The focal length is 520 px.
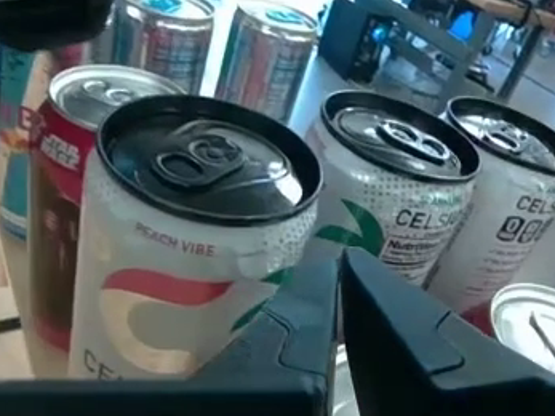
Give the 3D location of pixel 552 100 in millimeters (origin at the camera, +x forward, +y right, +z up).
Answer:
(4563, 2497, 980)

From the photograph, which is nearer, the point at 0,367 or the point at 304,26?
the point at 304,26

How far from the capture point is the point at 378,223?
15.0 centimetres

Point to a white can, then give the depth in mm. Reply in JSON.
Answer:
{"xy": [197, 247], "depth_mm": 108}

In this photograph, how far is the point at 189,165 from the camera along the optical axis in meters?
0.121

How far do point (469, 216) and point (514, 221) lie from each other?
0.051 feet

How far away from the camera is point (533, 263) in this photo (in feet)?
7.698

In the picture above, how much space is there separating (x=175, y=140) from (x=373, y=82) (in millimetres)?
3682

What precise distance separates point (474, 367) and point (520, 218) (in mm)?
137

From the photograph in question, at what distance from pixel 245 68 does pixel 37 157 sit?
6.05 inches

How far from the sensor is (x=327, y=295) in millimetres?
81

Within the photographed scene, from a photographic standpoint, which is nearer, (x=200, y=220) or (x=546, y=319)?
(x=200, y=220)

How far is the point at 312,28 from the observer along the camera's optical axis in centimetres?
31.6

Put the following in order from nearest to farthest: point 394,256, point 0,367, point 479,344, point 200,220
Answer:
point 479,344
point 200,220
point 394,256
point 0,367

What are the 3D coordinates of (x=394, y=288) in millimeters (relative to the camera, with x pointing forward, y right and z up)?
(83, 19, -13)

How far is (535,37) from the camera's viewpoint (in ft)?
10.867

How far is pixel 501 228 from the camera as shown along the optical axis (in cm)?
18.3

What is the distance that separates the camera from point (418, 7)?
11.352 ft
